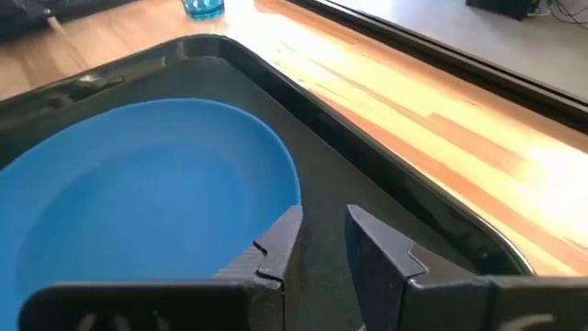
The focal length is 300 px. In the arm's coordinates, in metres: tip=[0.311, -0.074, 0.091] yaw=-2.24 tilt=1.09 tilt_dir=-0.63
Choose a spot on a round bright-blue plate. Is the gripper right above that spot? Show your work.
Round bright-blue plate: pixel (141, 197)
Where the gripper would land: (328, 304)
Gap right in the image ≈ -0.146 m
Gap up in the image ≈ 0.082 m
Image right, in the arm's axes = (cos(yaw), sin(yaw)) = (cos(-2.24), sin(-2.24)) = (-0.620, -0.784)
Image up, in the arm's axes = (-sin(yaw), cos(yaw)) = (0.784, -0.620)
Move = gap right · image right + gap up · image up = -0.146 · (-0.620, -0.784) + 0.082 · (0.784, -0.620) = (0.155, 0.064) m
New position = tip + move = (0.311, -0.074) + (0.155, 0.064) = (0.466, -0.010) m
Length of the move = √(0.155² + 0.064²) = 0.168 m
Lined up (within 0.02 m)? 0.168 ≥ 0.02, so no
